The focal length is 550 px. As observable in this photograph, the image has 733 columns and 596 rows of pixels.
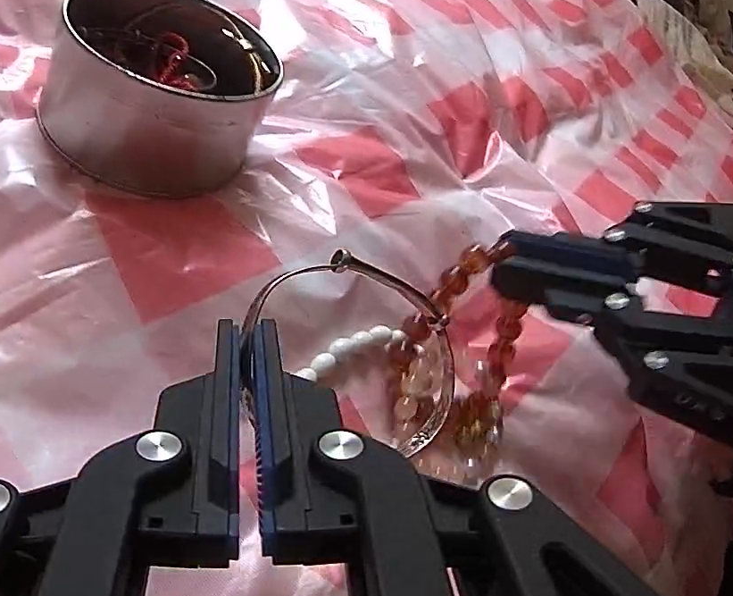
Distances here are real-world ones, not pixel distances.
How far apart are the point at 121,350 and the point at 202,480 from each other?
3.77 inches

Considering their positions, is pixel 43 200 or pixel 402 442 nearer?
pixel 43 200

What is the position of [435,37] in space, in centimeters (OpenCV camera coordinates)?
(5.6, -18.1, 36.1)

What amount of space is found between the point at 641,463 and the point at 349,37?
0.305 m

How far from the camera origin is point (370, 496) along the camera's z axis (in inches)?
2.93

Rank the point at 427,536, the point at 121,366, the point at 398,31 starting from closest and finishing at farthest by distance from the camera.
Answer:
1. the point at 427,536
2. the point at 121,366
3. the point at 398,31

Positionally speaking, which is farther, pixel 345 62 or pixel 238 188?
pixel 345 62

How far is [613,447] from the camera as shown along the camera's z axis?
23.7cm

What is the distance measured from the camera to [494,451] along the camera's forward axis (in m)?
0.217

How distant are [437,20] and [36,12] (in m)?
0.289

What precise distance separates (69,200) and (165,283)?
0.047 metres

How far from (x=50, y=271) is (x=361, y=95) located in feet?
0.660

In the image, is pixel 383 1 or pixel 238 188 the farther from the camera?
pixel 383 1

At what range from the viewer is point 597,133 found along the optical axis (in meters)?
0.473

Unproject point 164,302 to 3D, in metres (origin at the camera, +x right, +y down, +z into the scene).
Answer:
(-0.065, 0.002, 0.172)

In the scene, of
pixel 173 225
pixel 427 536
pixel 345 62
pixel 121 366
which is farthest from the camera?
pixel 345 62

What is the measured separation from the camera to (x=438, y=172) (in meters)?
0.302

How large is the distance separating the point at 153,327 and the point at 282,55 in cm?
19.0

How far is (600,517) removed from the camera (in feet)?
0.732

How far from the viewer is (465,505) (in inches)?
3.22

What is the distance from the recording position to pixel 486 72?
36.7cm

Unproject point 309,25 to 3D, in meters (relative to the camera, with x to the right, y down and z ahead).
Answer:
(-0.031, -0.168, 0.312)

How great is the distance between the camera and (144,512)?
2.72 inches
